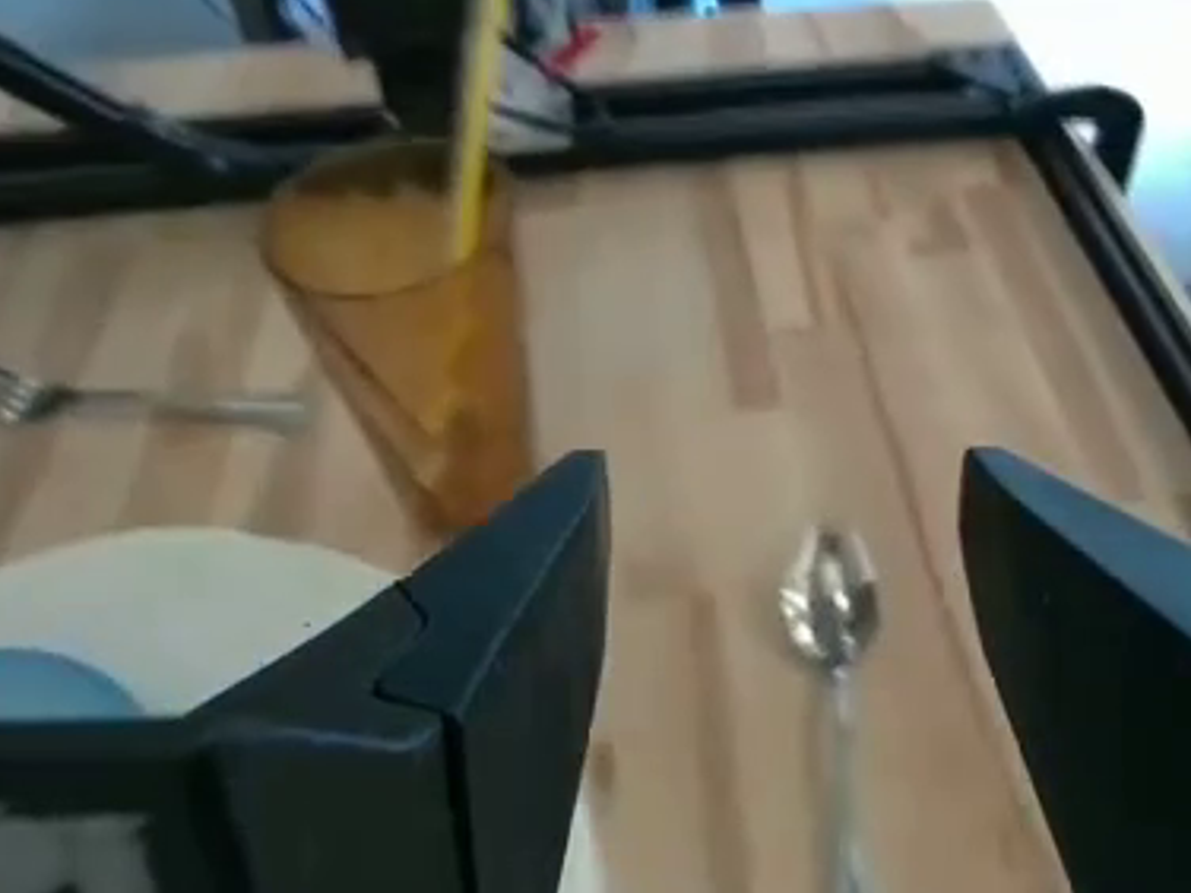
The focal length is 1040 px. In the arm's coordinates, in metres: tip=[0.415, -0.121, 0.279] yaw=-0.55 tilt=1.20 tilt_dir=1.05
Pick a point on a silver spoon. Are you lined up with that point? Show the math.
Silver spoon: pixel (831, 619)
Spot straight below the gripper: below the picture
Error right in the picture ≈ 0.022 m
Error up in the picture ≈ 0.161 m
Picture right, in the arm's axes = (cos(yaw), sin(yaw)) = (cos(-0.55), sin(-0.55)) = (0.853, -0.523)
Picture up, in the arm's axes = (-sin(yaw), cos(yaw)) = (0.523, 0.853)
Move = error right × picture right + error up × picture up = 0.022 × (0.853, -0.523) + 0.161 × (0.523, 0.853) = (0.103, 0.126) m
Goal = tip + move = (0.415, -0.121) + (0.103, 0.126) = (0.518, 0.005) m
Length of the move = √(0.103² + 0.126²) = 0.163 m
Lined up (within 0.02 m)? 0.163 ≥ 0.02, so no
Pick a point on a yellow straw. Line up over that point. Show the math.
Yellow straw: pixel (473, 182)
Spot straight below the gripper: below the picture
Error right in the picture ≈ -0.103 m
Error up in the picture ≈ 0.242 m
Picture right, in the arm's axes = (cos(yaw), sin(yaw)) = (cos(-0.55), sin(-0.55)) = (0.853, -0.523)
Picture up, in the arm's axes = (-sin(yaw), cos(yaw)) = (0.523, 0.853)
Move = error right × picture right + error up × picture up = -0.103 × (0.853, -0.523) + 0.242 × (0.523, 0.853) = (0.039, 0.260) m
Goal = tip + move = (0.415, -0.121) + (0.039, 0.260) = (0.454, 0.139) m
Length of the move = √(0.039² + 0.260²) = 0.263 m
Lined up before the move (within 0.02 m)? 0.263 ≥ 0.02, so no
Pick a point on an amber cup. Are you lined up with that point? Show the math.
Amber cup: pixel (410, 315)
Spot straight below the gripper: below the picture
Error right in the picture ≈ -0.118 m
Error up in the picture ≈ 0.188 m
Picture right, in the arm's axes = (cos(yaw), sin(yaw)) = (cos(-0.55), sin(-0.55)) = (0.853, -0.523)
Picture up, in the arm's axes = (-sin(yaw), cos(yaw)) = (0.523, 0.853)
Move = error right × picture right + error up × picture up = -0.118 × (0.853, -0.523) + 0.188 × (0.523, 0.853) = (-0.002, 0.222) m
Goal = tip + move = (0.415, -0.121) + (-0.002, 0.222) = (0.413, 0.101) m
Length of the move = √((-0.002)² + 0.222²) = 0.222 m
Lined up (within 0.02 m)? 0.222 ≥ 0.02, so no
